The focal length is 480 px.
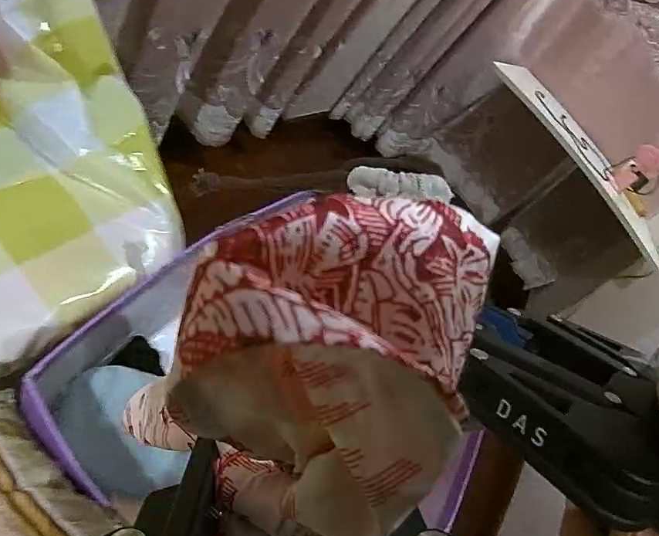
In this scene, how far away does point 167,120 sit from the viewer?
98.3cm

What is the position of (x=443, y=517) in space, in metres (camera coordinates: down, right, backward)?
(0.167, 0.082, -0.286)

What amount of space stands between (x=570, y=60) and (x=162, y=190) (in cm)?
154.9

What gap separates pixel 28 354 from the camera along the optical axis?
0.202 m

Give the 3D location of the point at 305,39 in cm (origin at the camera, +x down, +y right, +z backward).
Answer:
(-57.7, -4.6, -110.0)

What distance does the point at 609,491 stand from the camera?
3.94 inches

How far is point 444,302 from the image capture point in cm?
7.0

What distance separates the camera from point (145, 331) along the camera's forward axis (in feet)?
1.055

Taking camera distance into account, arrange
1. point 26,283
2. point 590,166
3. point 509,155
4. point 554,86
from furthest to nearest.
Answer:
point 509,155, point 554,86, point 590,166, point 26,283

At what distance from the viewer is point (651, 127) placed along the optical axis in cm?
125.7

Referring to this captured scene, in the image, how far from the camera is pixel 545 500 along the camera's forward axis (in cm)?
109.2

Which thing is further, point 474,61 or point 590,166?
point 474,61

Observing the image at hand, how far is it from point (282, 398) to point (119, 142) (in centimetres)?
29.2

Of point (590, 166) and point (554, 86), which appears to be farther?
point (554, 86)

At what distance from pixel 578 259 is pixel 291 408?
180.4cm

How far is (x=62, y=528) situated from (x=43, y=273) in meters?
0.145

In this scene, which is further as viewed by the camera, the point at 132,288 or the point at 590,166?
the point at 590,166

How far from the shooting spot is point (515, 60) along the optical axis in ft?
4.738

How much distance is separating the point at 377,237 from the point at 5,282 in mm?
224

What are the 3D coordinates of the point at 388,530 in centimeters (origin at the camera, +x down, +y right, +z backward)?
(4.3, 1.1, -6.9)

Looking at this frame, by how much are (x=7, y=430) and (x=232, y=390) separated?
17.4 cm

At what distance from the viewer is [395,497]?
0.067 meters

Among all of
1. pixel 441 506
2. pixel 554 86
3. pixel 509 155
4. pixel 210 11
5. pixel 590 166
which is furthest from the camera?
pixel 509 155
